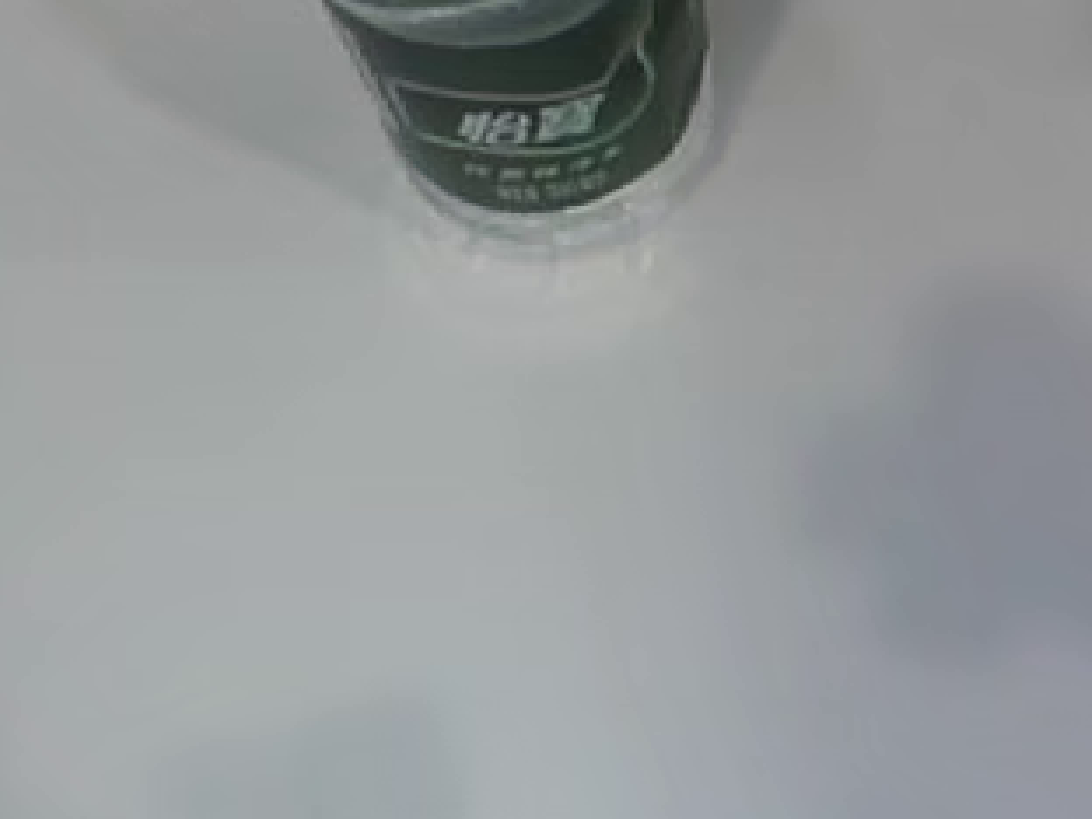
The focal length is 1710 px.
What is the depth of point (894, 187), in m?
0.333
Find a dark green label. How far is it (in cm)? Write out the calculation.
Location: (523, 127)
Endpoints: (387, 125), (706, 33)
Size in pixels = sqrt((706 - 387)^2 + (125 - 33)^2) = 332 px
True size: about 5.6 cm
Depth = focal length * true size / size in pixels = 1710 * 5.6 / 332 = 28.8 cm
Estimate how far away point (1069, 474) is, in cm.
31.7
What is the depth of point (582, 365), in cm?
32.4
